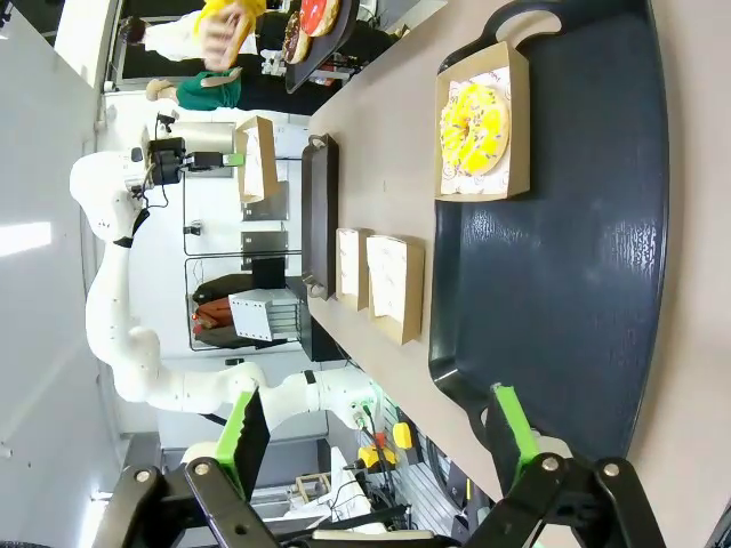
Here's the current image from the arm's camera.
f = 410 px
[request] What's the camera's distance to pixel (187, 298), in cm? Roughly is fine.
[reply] 405
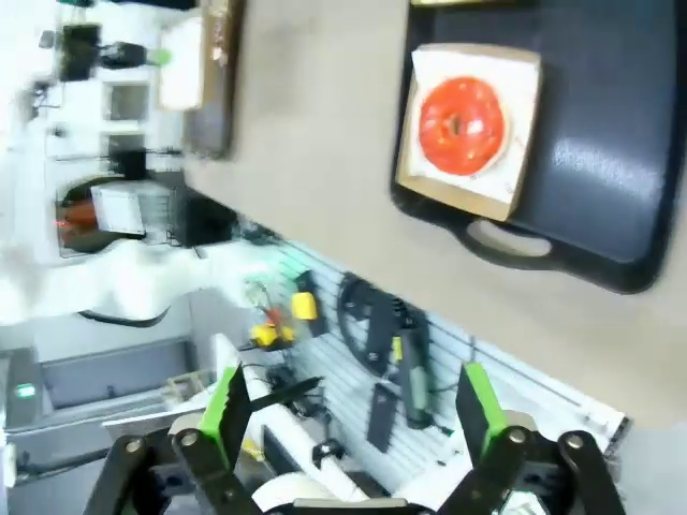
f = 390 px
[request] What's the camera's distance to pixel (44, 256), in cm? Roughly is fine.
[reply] 318
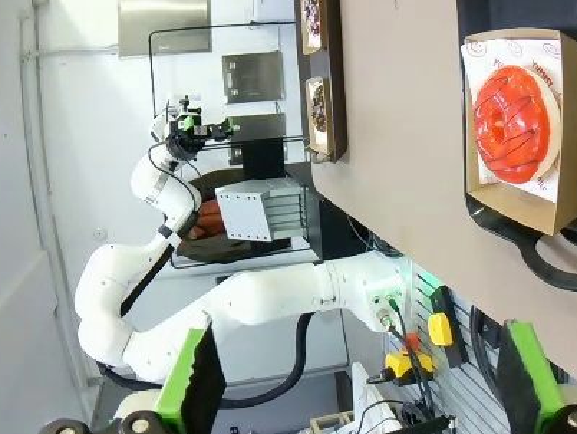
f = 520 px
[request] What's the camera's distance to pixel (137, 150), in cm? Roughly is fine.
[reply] 422
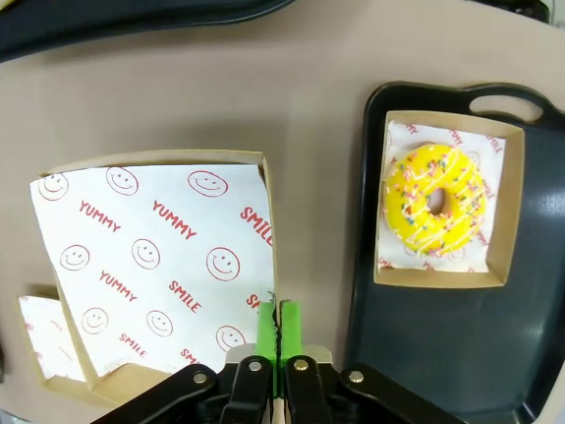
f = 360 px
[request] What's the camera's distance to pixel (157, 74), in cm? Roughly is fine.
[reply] 31
